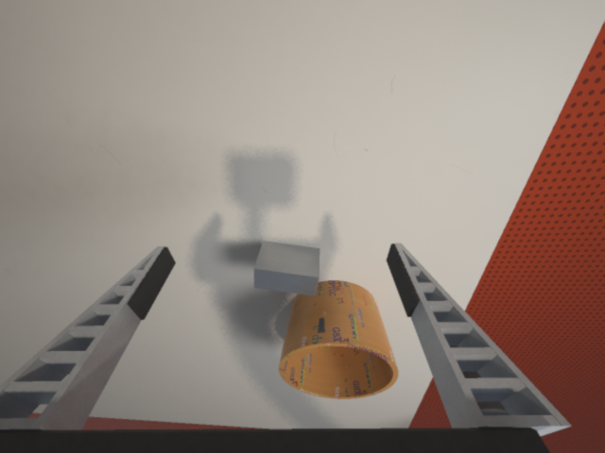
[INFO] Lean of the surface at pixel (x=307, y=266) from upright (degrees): 0 deg
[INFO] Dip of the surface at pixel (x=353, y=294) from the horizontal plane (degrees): 85 deg
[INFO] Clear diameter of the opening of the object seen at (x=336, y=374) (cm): 9.9 centimeters
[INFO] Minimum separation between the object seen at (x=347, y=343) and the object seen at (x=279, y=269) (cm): 2.0 centimeters
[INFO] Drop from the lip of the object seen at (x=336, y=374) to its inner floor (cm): 6.5 centimeters
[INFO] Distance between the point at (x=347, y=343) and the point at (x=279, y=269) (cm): 7.9 centimeters
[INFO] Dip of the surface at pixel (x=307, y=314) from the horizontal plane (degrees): 85 deg
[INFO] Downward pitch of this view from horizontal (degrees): 55 deg
